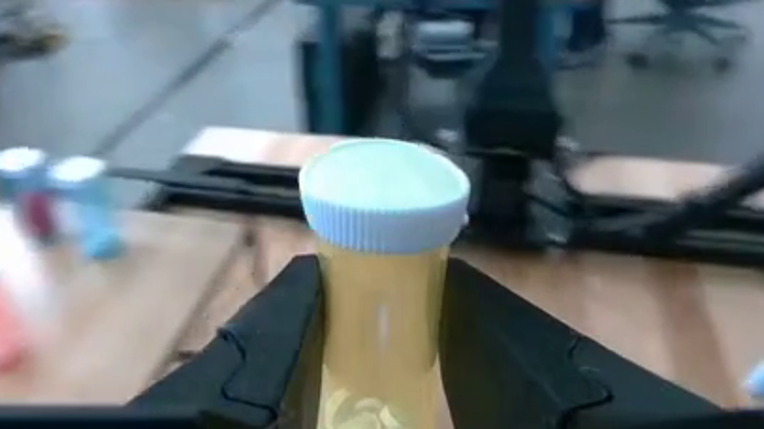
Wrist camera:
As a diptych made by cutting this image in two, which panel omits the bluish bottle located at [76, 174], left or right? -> Right
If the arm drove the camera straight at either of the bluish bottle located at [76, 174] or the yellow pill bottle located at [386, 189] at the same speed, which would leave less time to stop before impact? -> The yellow pill bottle
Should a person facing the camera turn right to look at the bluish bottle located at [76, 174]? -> Yes
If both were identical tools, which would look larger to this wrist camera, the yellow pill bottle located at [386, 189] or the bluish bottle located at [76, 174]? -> The yellow pill bottle
